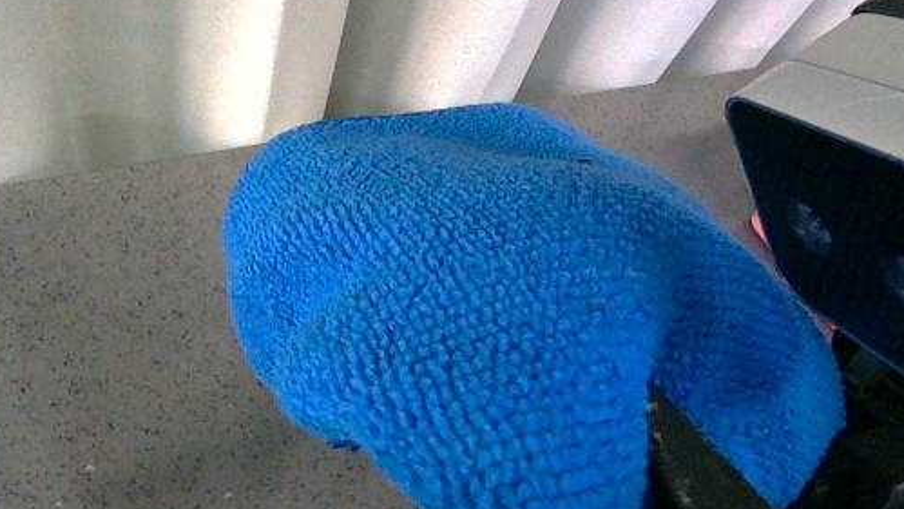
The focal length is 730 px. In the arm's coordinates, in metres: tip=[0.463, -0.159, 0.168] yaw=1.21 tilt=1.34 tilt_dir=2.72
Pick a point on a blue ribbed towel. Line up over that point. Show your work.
Blue ribbed towel: pixel (464, 285)
Going straight down, the gripper lands at: (560, 398)
Error right in the picture ≈ -0.020 m
Error up in the picture ≈ -0.004 m
Picture right, in the arm's axes = (cos(yaw), sin(yaw)) = (cos(1.21), sin(1.21)) = (0.353, 0.936)
Picture up, in the arm's axes = (-sin(yaw), cos(yaw)) = (-0.936, 0.353)
Move = error right * picture right + error up * picture up = -0.020 * (0.353, 0.936) + (-0.004) * (-0.936, 0.353) = (-0.003, -0.020) m
New position = tip + move = (0.463, -0.159) + (-0.003, -0.020) = (0.460, -0.179) m
Distance to move = sqrt((-0.003)^2 + (-0.020)^2) = 0.02022 m
Already lined up (within 0.02 m)? 0.02022 >= 0.02, so no
